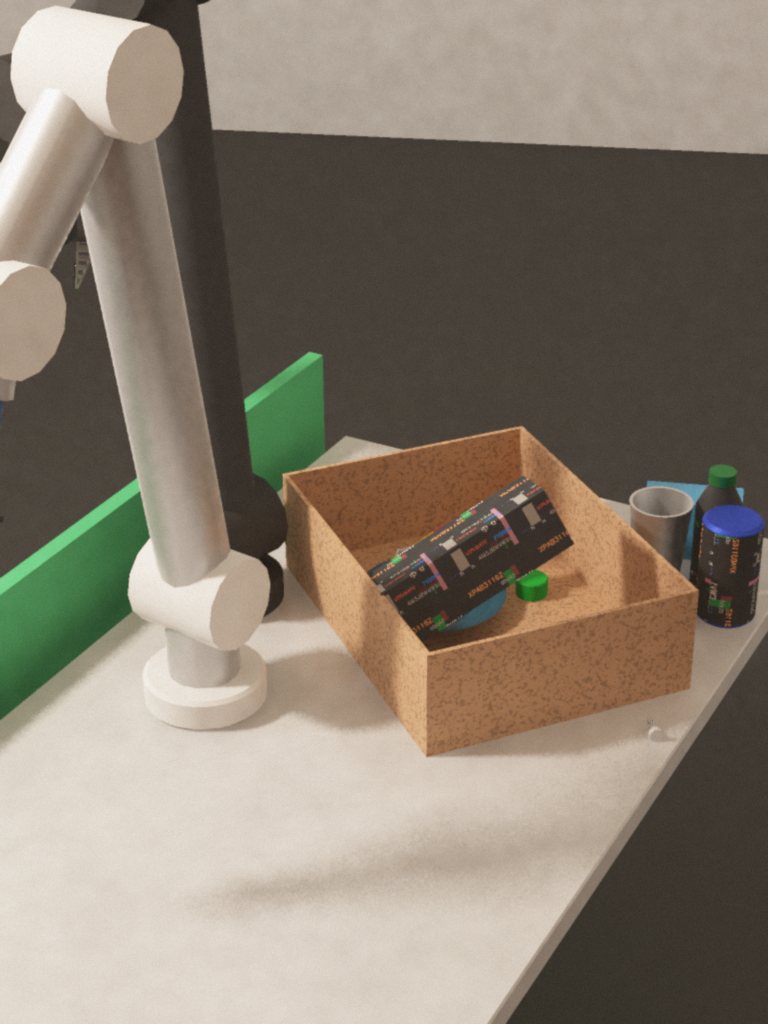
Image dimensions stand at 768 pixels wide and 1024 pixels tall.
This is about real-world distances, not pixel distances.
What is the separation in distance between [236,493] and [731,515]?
533 mm

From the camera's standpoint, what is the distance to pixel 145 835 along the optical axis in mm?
1784

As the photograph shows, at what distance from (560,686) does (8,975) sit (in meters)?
0.615

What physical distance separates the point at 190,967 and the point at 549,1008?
0.971m

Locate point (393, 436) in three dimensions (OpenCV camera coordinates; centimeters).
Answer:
(1.9, -15.4, 390.5)

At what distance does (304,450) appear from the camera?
248.5 centimetres

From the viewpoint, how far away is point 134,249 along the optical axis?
1.644 meters

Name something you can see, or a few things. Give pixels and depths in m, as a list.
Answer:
- box (473, 557): 1.936 m

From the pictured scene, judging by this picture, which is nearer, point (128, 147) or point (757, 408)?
point (128, 147)

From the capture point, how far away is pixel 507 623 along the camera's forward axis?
2092mm

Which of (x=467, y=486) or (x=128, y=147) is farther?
(x=467, y=486)

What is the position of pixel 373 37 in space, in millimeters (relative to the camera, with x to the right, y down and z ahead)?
(-30, -1349, 5432)

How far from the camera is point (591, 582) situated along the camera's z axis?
2.146 metres

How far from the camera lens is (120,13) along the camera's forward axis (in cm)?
183.0

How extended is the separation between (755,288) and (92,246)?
3143mm

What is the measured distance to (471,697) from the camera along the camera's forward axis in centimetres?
187.4

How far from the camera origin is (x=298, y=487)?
7.086 feet

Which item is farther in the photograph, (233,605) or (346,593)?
(346,593)
